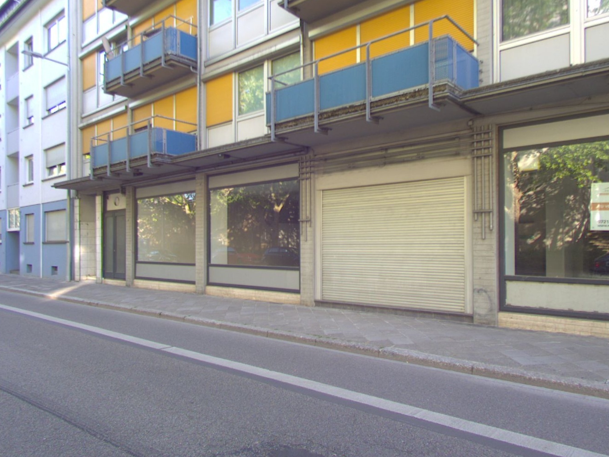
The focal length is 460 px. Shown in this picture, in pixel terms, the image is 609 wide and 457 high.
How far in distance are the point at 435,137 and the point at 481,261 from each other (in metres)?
2.37

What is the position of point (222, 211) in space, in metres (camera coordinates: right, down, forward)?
(-2.42, -0.48, 13.47)

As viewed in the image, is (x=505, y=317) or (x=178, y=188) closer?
(x=505, y=317)

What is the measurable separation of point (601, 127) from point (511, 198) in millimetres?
1718

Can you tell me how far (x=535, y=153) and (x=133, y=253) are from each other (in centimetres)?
1264

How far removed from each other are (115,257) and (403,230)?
37.5 ft

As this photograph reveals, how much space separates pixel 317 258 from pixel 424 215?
2696 mm

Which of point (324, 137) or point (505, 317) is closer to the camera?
point (505, 317)

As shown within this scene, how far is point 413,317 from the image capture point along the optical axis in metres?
8.88

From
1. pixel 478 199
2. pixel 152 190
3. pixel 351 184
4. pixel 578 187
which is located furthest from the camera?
pixel 152 190

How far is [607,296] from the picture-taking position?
6935mm

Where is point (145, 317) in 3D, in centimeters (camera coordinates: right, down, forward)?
(-368, 200, 1053)

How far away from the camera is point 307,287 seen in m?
10.5

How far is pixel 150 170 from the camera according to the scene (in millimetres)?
13385

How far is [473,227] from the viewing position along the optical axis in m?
8.21

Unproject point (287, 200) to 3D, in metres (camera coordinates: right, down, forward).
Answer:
(-0.75, -1.18, 19.95)

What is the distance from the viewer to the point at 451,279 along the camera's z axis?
849cm

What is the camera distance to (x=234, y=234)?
1907cm

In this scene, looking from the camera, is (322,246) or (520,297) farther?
(322,246)

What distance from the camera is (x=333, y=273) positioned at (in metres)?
10.2

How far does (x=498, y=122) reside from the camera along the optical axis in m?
7.95

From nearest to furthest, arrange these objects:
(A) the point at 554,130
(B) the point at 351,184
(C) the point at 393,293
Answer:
(A) the point at 554,130 < (C) the point at 393,293 < (B) the point at 351,184

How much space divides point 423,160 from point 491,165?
1.29 metres
